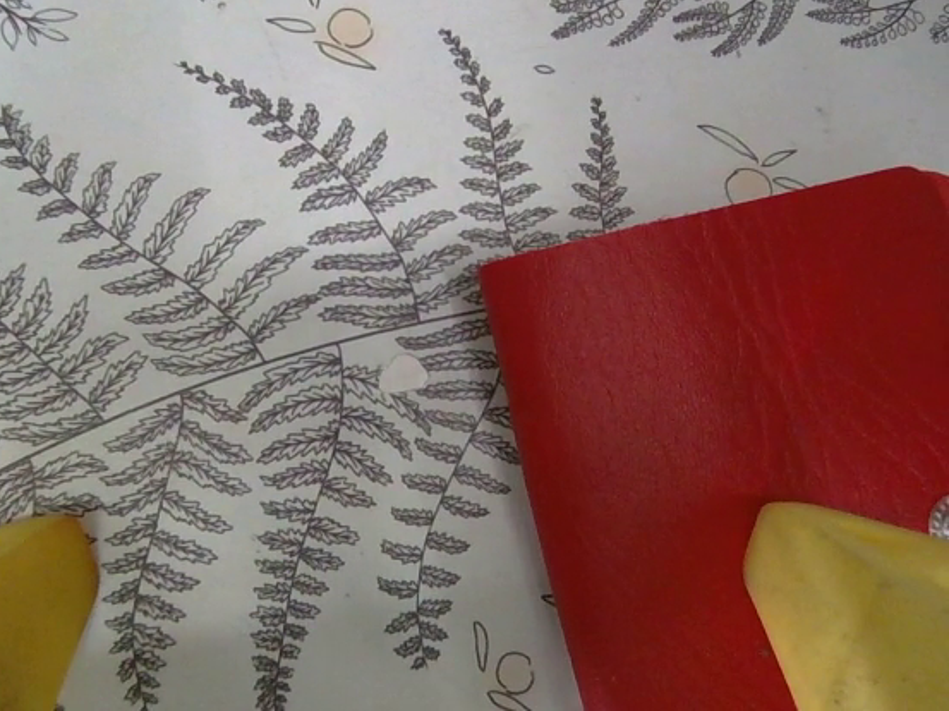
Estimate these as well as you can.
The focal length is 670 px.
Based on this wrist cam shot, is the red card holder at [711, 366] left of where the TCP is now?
No
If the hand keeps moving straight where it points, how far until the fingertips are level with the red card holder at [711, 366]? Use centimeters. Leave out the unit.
1.5
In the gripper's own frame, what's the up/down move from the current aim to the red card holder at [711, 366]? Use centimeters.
up 2.0
